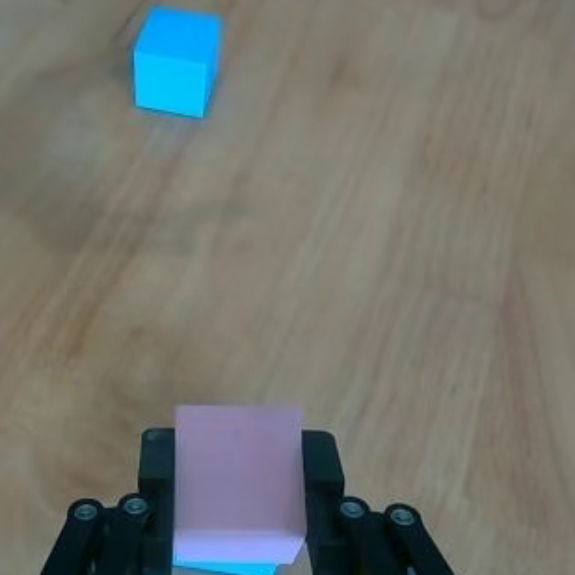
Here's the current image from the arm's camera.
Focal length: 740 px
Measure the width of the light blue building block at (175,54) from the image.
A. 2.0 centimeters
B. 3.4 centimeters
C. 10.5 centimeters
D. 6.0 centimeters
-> B
